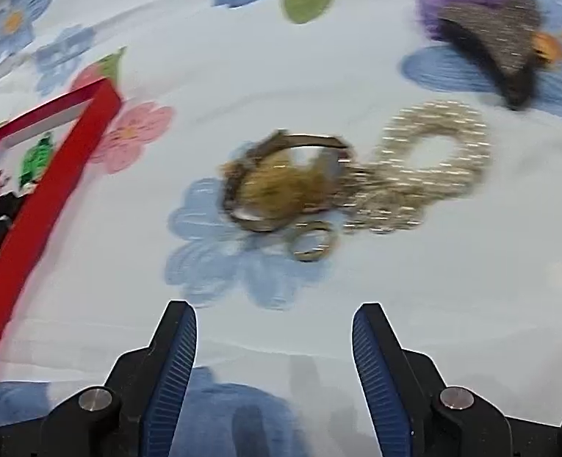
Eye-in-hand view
Input: The point at (216, 214) and the point at (332, 325): distance (meters)? Round it.
Output: About 0.10 m.
Input: The point at (367, 203) and the point at (510, 205): distance (meters)? Round it.
Output: About 0.07 m.
Input: The point at (399, 390) and the point at (223, 61): distance (meters)? Round it.
Output: About 0.32 m.
Input: Determine whether the point at (399, 390) or the point at (510, 205) is closer to the camera.
Output: The point at (399, 390) is closer to the camera.
Input: Roughly how much farther back than the point at (332, 325) is the point at (216, 214) (meters)? Round it.
Output: About 0.07 m.
Input: Depth estimate for the point at (15, 277), please. I need it in meters. Round it.
Output: The camera is 0.27 m from the point at (15, 277).
Input: Compare the point at (367, 203) with the point at (223, 61): which one is closer to the camera?
Output: Should be the point at (367, 203).
